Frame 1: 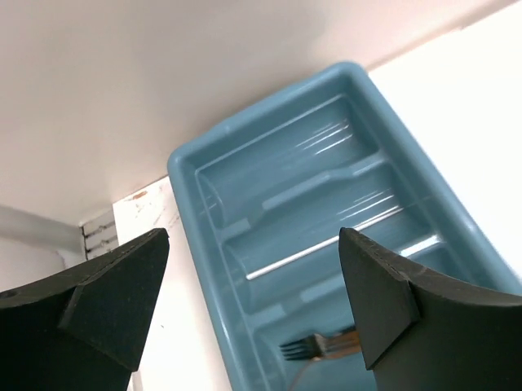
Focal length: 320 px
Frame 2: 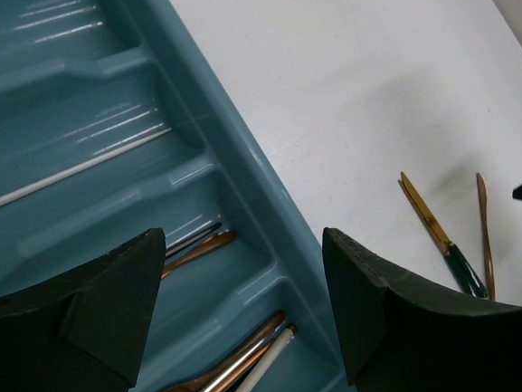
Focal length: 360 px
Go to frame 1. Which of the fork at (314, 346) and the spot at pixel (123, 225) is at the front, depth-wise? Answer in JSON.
{"answer": "fork at (314, 346)"}
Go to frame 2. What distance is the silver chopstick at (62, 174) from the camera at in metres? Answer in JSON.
{"answer_m": 0.319}
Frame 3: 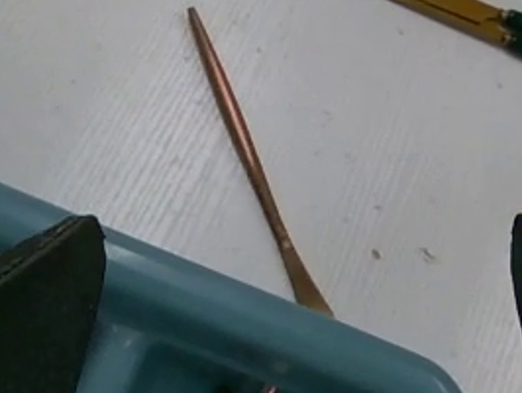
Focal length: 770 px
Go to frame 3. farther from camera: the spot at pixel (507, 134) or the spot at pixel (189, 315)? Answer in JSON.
{"answer": "spot at pixel (507, 134)"}
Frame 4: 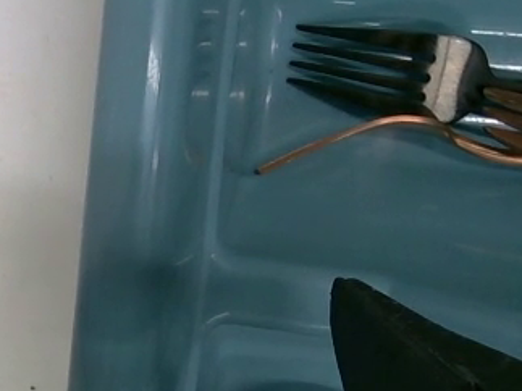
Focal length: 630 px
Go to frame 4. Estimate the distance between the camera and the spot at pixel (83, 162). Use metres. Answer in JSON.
{"answer_m": 0.229}
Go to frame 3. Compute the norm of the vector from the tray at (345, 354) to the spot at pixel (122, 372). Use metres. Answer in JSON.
{"answer_m": 0.091}
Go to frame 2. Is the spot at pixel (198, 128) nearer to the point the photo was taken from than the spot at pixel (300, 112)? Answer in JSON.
{"answer": true}
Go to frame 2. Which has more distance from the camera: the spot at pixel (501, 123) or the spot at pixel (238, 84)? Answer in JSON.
{"answer": "spot at pixel (501, 123)"}
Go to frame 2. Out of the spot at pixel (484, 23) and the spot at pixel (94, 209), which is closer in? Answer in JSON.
{"answer": "spot at pixel (94, 209)"}
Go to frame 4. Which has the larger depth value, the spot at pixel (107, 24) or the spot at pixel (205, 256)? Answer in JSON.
{"answer": "spot at pixel (205, 256)"}
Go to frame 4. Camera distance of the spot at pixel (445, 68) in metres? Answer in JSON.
{"answer_m": 0.209}
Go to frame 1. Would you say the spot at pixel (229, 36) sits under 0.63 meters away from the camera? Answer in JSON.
{"answer": true}
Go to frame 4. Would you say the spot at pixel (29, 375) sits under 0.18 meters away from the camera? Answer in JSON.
{"answer": false}
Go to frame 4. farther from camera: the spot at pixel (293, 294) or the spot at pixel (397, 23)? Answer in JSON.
{"answer": "spot at pixel (397, 23)"}
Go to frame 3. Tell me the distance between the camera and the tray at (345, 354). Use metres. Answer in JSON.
{"answer_m": 0.288}
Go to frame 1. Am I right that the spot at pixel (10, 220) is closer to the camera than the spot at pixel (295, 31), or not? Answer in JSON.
{"answer": false}
